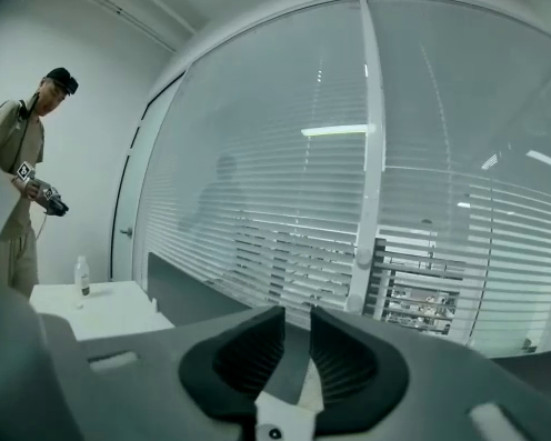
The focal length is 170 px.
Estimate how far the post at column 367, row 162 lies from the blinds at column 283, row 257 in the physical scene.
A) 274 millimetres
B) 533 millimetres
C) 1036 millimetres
A)
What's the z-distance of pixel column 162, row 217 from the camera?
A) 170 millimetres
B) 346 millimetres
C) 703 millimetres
C)
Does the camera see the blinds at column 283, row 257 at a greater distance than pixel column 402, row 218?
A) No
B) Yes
B)
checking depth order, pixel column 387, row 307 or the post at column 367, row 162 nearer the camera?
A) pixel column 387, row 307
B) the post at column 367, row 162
A)
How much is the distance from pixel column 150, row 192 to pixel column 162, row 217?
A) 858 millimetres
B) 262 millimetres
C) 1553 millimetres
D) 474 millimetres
B)
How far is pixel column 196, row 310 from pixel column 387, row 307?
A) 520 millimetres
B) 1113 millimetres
A)
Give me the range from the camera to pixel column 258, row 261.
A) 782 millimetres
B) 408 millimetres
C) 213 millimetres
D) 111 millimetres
B)
